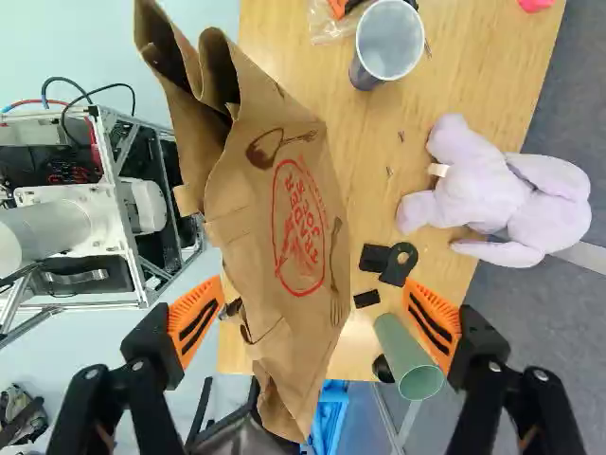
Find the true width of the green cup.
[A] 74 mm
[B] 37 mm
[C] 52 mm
[A] 74 mm
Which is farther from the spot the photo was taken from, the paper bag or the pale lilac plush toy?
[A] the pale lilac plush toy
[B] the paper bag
[A] the pale lilac plush toy
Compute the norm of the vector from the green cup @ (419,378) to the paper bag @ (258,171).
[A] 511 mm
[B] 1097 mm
[A] 511 mm
